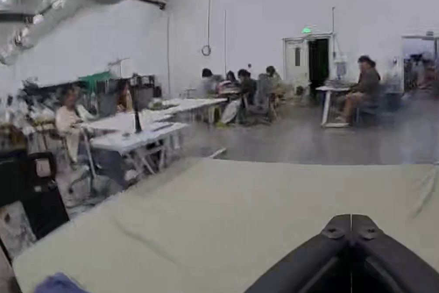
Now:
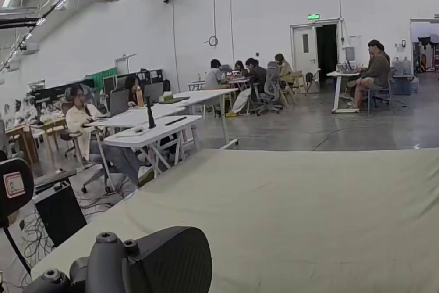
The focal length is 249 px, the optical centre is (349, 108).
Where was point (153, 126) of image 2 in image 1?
[139, 131]
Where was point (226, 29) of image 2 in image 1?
[219, 38]
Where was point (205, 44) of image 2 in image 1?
[198, 53]
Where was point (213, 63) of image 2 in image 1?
[205, 73]
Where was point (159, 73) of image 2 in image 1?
[151, 78]
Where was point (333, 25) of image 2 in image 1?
[325, 40]
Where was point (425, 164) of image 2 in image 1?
[408, 178]
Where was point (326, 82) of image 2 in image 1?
[316, 96]
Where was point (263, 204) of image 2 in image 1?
[242, 213]
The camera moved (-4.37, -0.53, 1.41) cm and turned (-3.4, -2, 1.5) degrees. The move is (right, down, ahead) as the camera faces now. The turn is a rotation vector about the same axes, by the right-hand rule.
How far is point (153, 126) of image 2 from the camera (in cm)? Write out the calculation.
Same point in image 1: (139, 131)
Lens distortion: too large to triangulate
Depth ≈ 125.0 cm
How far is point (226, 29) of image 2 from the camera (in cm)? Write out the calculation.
Same point in image 1: (219, 38)
Lens distortion: too large to triangulate
Depth ≈ 710.4 cm
